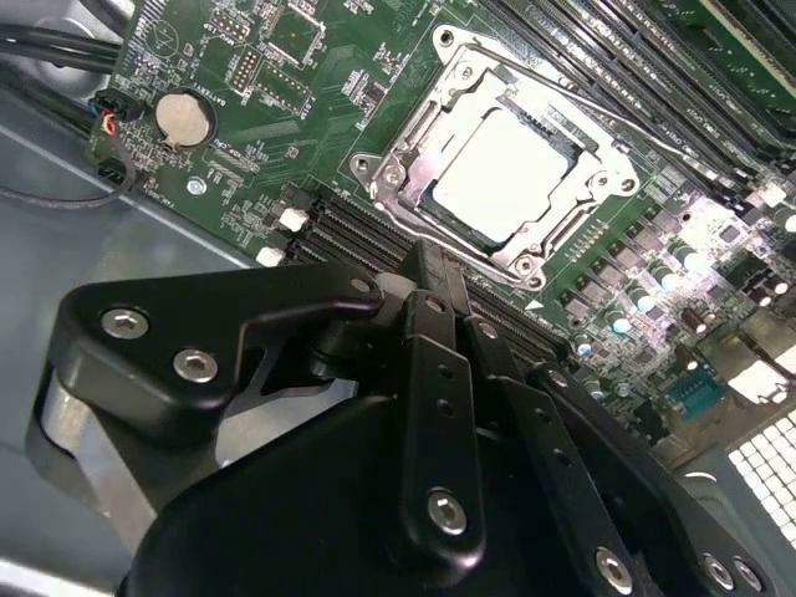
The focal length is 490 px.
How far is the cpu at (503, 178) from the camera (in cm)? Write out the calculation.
True size: about 4.4 cm
Edge pixels: (468, 225), (538, 134)
Apparent size = sqrt((538 - 468)^2 + (225 - 134)^2) = 115 px
Depth = focal length * true size / apparent size = 490 * 4.4 / 115 = 18.7 cm
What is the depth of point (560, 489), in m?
0.074
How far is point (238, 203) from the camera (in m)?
0.212
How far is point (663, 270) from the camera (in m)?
0.220
